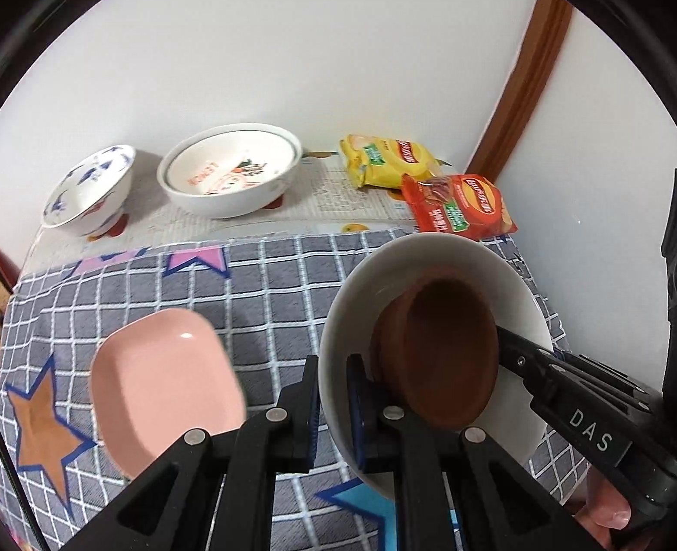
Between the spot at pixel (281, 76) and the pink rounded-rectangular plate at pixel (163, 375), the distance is 0.428 meters.
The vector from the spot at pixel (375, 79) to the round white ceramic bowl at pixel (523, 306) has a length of 0.427 meters.
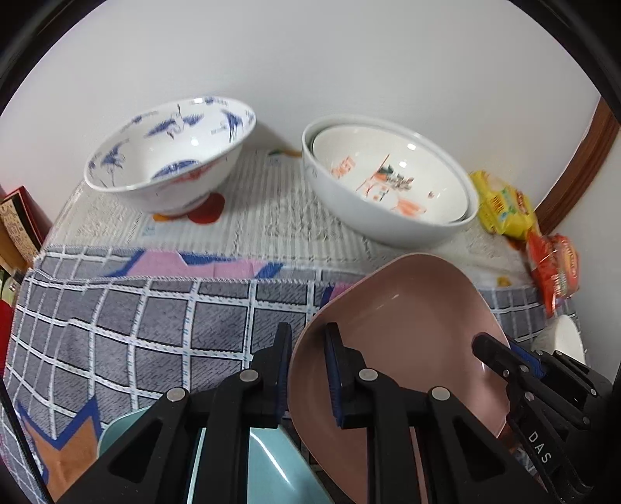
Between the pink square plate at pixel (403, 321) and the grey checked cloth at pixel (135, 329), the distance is 0.185 meters.
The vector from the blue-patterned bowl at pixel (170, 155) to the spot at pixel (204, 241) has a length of 0.141 meters.
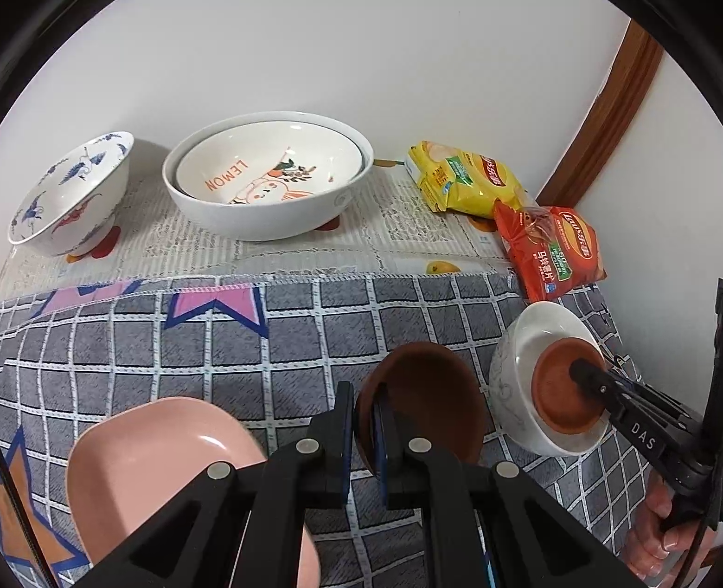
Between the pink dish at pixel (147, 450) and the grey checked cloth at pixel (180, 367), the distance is 0.067 meters.
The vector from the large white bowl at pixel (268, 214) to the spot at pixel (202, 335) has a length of 0.099 meters.
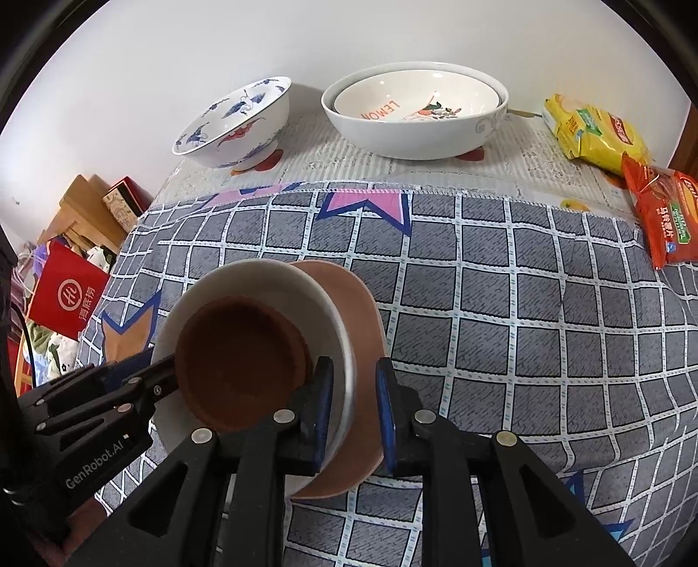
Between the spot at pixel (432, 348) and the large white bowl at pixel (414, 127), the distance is 0.166 meters.
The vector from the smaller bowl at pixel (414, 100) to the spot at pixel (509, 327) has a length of 0.298 meters.
